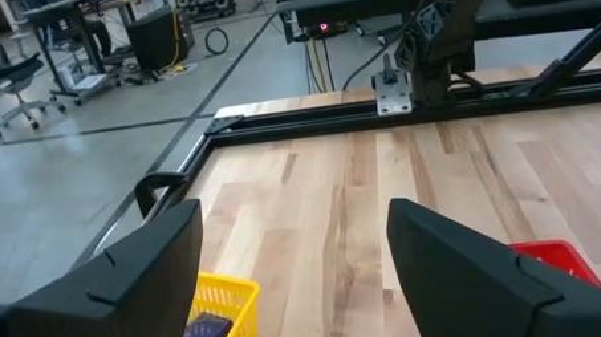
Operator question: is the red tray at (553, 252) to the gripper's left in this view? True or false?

false

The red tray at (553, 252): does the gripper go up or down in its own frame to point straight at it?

down

